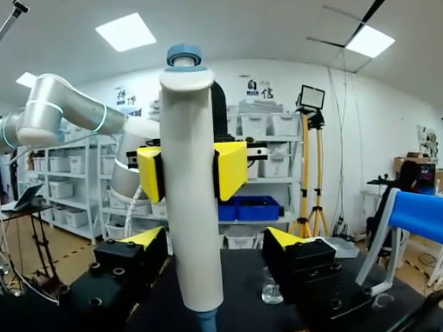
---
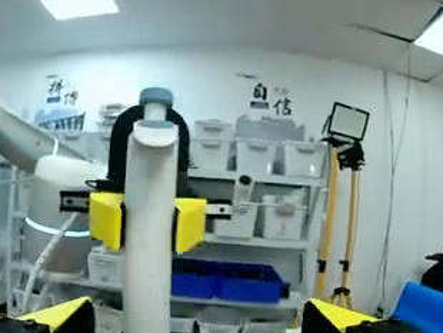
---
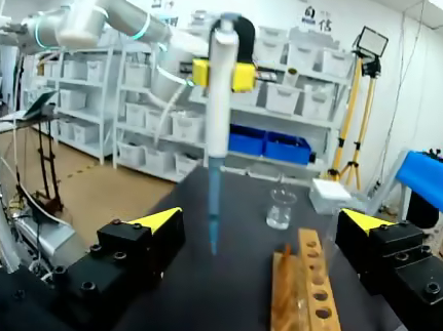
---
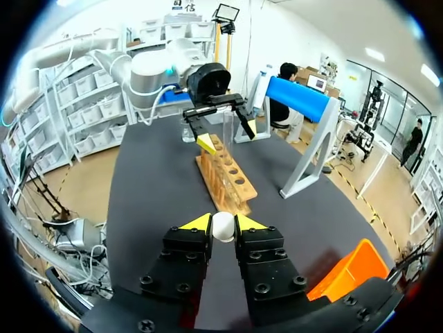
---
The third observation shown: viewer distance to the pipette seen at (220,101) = 0.20 m
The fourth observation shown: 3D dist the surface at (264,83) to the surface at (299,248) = 0.45 m
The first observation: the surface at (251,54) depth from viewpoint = 2.22 m
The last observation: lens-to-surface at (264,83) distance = 0.38 m
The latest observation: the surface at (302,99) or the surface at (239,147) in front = The surface at (302,99)
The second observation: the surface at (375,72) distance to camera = 2.66 m
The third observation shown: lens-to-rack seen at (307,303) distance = 0.22 m
